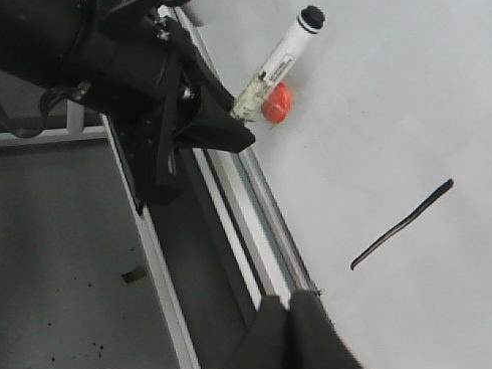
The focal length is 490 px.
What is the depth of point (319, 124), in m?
0.33
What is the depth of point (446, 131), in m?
0.24
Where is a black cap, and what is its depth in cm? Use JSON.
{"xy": [313, 16], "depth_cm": 28.2}
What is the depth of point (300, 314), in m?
0.10
